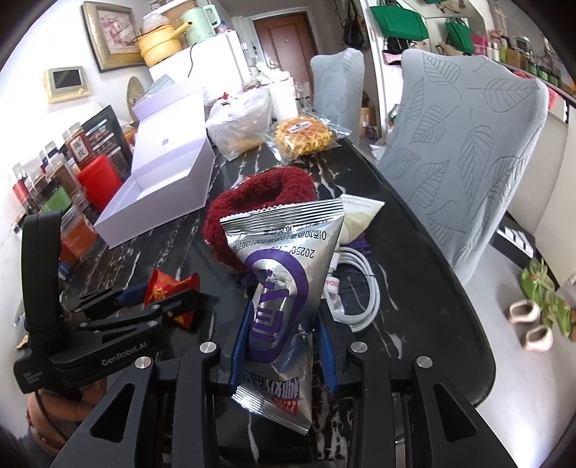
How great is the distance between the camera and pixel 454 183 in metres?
0.328

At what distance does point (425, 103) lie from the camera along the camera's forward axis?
1.204 feet

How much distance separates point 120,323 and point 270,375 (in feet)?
0.357

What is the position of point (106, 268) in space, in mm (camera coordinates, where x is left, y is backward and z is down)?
(304, -291, 38)

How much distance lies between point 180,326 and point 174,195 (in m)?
0.200

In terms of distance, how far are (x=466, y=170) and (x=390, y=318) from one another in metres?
0.364

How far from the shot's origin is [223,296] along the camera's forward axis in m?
0.197

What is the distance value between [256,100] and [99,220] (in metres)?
0.396

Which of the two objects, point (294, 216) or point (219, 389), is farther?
point (294, 216)

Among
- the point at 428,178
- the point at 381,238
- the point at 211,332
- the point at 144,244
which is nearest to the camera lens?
the point at 211,332

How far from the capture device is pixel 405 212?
0.704 ft

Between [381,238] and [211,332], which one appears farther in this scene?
[381,238]

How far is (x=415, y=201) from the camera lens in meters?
0.441

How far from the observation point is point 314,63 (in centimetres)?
73.0

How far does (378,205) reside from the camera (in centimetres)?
22.3

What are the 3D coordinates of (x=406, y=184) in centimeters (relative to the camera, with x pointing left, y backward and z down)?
(-30.4, -47.2, -15.0)

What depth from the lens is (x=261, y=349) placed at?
87 mm

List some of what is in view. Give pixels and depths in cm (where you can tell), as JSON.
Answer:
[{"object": "white cable", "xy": [356, 284]}, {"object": "red pouch", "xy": [169, 284], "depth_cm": 18.2}]
